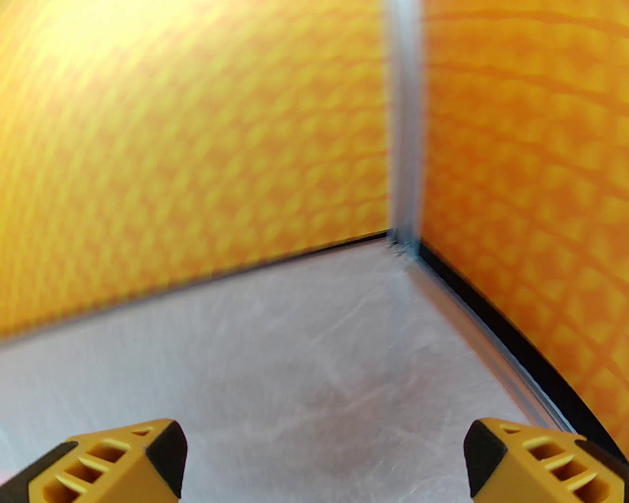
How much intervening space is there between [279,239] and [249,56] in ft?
0.919

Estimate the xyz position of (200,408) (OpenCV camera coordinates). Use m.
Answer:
(-0.121, 0.138, 0.294)

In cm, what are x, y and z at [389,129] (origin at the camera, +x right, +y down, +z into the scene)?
(10.5, -21.5, 46.1)

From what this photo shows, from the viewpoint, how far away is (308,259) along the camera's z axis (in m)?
0.503

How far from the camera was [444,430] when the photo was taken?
25.3 centimetres

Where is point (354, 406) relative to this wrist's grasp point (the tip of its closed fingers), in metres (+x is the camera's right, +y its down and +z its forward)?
(0.029, 0.077, 0.198)

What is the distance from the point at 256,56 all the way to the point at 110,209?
291 mm

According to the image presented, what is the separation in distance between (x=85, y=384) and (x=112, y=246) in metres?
0.209

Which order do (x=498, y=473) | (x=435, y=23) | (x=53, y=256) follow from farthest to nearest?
(x=53, y=256)
(x=435, y=23)
(x=498, y=473)

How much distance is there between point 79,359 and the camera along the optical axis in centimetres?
34.7

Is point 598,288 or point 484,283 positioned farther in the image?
point 484,283

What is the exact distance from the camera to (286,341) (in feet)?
1.190

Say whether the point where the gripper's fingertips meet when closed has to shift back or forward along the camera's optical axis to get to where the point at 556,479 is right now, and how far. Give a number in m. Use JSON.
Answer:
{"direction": "back", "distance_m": 0.046}

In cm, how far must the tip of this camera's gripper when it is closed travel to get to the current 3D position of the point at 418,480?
19.2

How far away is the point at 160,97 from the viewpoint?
0.340 meters

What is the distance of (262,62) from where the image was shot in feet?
1.174

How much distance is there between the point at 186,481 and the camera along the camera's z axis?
226mm

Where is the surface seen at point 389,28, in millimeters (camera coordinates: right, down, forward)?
(99, -350, 366)

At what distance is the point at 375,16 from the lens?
1.165 ft

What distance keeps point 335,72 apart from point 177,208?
29.1 centimetres

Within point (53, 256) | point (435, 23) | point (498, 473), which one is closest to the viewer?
point (498, 473)

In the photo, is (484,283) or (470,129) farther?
(484,283)

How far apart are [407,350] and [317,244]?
25.2 cm

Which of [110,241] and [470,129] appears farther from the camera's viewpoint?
[110,241]

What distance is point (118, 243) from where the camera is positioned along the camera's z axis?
0.418 metres

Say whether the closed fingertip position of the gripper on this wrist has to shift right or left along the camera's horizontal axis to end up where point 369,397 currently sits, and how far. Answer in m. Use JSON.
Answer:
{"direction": "right", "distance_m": 0.044}

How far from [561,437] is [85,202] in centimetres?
52.8
